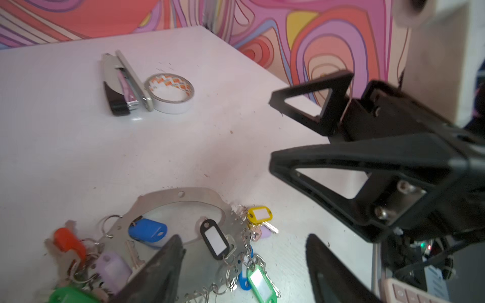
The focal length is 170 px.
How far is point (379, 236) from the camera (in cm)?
10.3
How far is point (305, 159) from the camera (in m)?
0.099
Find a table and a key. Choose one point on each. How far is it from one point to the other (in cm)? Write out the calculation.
Table: pixel (78, 157), depth ≈ 23.2 cm
Key: pixel (215, 240), depth ≈ 21.6 cm
Difference in the image plane ≈ 21.3 cm
Depth difference = 23.2 - 21.6 = 1.6 cm
Distance = √(difference in the image plane² + depth difference²) = √(21.3² + 1.6²) = 21.4 cm
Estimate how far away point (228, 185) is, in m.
0.278
